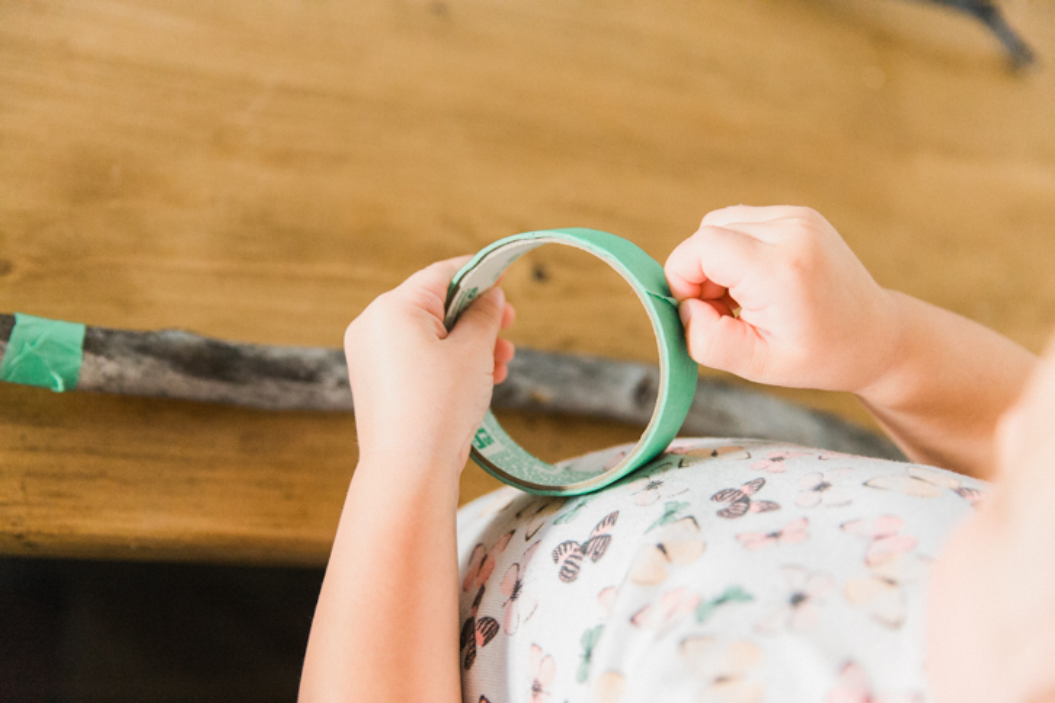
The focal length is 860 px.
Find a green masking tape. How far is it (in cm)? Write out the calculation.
Position in the image: (670, 364)
Opposite edges: (576, 227), (588, 489)
Size in the image = sqrt((588 - 576)^2 + (489 - 227)^2) = 262 px
True size ≈ 10.2 cm
Distance from the camera = focal length * true size / size in the image = 860 * 10.2 / 262 = 33.5 cm
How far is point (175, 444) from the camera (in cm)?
41.7
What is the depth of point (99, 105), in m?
0.481
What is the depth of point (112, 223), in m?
0.458
